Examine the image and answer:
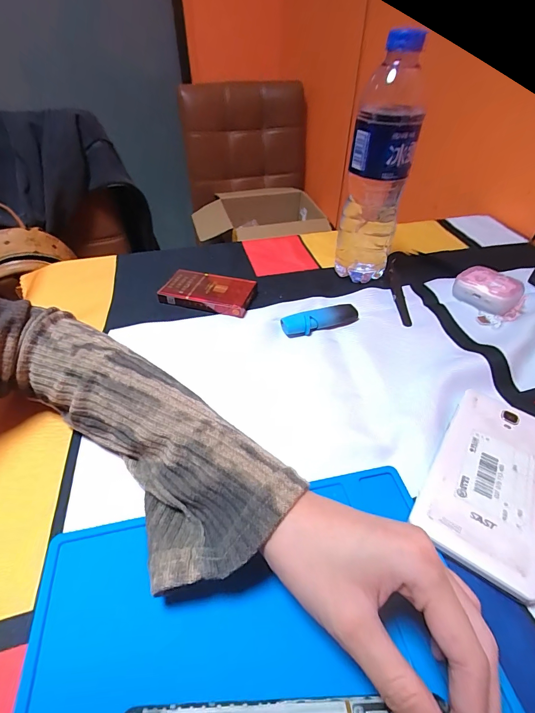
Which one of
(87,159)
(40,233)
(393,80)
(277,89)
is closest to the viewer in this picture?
(393,80)

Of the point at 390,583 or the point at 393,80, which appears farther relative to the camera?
the point at 393,80

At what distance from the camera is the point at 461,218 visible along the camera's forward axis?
56.7 centimetres

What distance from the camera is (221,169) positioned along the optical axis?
133.8 cm

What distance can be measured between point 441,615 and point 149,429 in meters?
0.18

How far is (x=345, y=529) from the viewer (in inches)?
6.80

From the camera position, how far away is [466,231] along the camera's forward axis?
21.35 inches

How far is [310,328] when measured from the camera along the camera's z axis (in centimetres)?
36.3

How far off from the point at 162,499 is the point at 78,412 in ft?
0.30

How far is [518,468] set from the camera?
0.24 metres

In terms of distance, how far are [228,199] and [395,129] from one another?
91.4 cm

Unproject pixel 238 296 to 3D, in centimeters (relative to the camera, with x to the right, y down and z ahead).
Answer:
(-3.3, -6.7, 39.3)

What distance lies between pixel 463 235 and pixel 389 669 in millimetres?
561

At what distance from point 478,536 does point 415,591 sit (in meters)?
0.09

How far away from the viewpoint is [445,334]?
358 mm

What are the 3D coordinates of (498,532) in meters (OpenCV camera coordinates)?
(0.138, 0.105, 0.210)

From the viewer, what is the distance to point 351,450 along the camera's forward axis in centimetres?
25.9

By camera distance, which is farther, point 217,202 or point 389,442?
point 217,202

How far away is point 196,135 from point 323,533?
123.6 centimetres

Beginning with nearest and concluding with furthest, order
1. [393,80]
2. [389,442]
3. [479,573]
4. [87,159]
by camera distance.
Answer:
1. [479,573]
2. [389,442]
3. [393,80]
4. [87,159]

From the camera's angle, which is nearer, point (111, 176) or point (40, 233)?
point (40, 233)

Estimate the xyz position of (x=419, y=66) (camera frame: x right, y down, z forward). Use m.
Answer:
(0.131, -0.249, 0.302)

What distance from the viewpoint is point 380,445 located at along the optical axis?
261mm
